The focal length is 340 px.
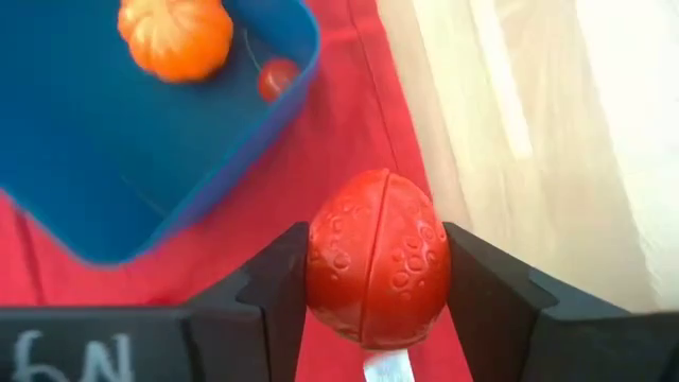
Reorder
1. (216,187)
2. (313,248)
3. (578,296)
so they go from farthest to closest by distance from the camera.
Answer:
(216,187), (313,248), (578,296)

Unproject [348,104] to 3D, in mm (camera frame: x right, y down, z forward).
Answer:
(6, -48, 196)

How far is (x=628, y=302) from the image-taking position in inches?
7.91

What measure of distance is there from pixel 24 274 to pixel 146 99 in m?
0.116

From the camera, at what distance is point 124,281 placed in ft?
0.616

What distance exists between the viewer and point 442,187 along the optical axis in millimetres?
200

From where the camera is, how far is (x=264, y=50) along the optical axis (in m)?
0.194

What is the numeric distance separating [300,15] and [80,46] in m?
0.139

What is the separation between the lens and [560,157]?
0.203 m

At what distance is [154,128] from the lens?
192 millimetres

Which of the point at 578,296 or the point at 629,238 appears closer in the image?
the point at 578,296

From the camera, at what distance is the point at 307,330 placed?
0.626 ft

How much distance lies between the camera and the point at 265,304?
6.2 cm

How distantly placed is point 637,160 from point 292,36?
213mm

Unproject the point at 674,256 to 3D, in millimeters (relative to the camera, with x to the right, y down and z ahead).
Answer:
(200, 40, 203)

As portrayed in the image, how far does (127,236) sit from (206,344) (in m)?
0.136

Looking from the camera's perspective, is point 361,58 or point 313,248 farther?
point 361,58
